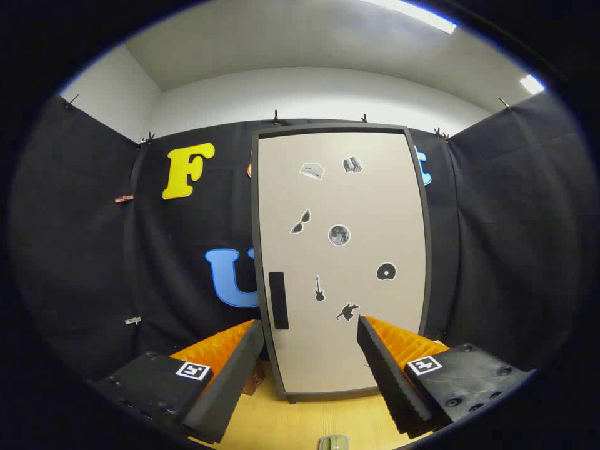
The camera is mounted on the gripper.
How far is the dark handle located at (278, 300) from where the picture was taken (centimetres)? The distance from the camera to the dark handle located at (278, 300) is 38.3 centimetres.
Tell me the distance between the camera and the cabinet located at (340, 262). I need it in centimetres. The camera sees the cabinet located at (340, 262) at a depth of 38.0 centimetres.
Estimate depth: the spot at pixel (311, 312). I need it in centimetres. From the lens, the spot at pixel (311, 312) is about 37.7 centimetres away.
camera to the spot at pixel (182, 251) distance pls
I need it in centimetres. Measured from the camera, the spot at pixel (182, 251) is 79.3 centimetres away.
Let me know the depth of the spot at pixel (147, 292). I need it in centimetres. The spot at pixel (147, 292) is at a depth of 74.7 centimetres.
